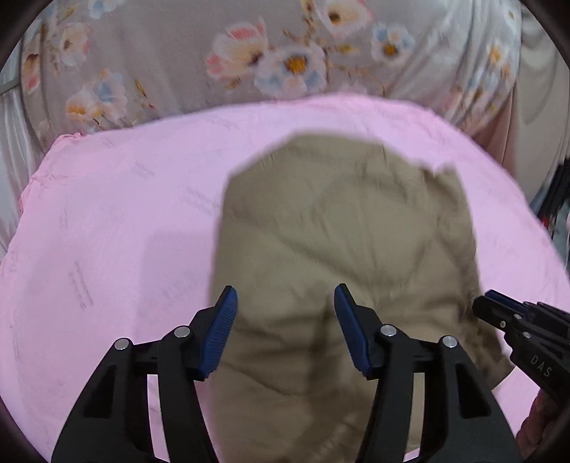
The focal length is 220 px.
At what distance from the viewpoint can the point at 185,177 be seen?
1.222ft

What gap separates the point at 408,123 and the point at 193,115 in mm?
676

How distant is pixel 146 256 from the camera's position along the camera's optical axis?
255mm

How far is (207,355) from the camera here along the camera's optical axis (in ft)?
0.213

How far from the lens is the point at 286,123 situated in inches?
19.67

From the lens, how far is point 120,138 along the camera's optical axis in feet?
1.529

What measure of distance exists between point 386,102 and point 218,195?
63.9 cm

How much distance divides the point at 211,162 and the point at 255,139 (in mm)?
114

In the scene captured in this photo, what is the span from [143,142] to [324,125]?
1.574 ft

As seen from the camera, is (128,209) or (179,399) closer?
(179,399)

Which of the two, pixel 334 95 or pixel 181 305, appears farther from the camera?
pixel 334 95

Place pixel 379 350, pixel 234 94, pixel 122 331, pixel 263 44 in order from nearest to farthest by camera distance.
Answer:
pixel 379 350 → pixel 122 331 → pixel 263 44 → pixel 234 94

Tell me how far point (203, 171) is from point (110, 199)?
208 mm

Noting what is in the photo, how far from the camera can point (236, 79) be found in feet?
1.660

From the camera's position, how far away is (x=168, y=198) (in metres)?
0.334

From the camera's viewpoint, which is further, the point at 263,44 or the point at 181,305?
the point at 263,44

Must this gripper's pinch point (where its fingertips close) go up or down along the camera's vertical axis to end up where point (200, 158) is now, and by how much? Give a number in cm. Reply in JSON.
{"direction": "up", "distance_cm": 18.9}

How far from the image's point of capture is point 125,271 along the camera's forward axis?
236 millimetres

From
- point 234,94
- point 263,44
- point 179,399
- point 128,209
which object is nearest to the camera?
point 179,399

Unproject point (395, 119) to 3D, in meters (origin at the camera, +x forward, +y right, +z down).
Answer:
(0.579, 0.357, -0.365)

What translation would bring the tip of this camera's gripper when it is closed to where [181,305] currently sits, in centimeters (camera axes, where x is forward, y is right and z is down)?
(8.3, -11.4, 4.6)

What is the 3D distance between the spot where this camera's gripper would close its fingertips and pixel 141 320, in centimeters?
18.6

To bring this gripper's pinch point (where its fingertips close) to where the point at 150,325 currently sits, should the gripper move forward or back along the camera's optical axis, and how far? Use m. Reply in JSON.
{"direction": "forward", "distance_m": 0.062}

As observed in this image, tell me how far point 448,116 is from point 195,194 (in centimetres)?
91.0

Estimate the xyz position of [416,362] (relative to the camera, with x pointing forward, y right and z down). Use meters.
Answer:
(0.056, 0.045, 0.045)

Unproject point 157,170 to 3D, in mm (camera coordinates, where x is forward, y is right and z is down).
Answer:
(395, -268, -132)

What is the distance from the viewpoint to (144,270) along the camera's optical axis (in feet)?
0.788
